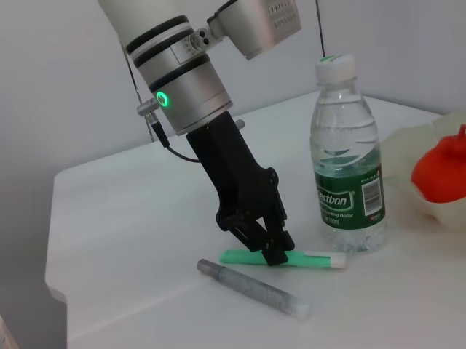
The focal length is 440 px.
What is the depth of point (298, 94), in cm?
96.8
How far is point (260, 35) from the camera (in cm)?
31.9
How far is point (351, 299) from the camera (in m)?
0.357
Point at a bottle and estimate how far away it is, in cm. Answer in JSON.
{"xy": [348, 168], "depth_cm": 37.1}
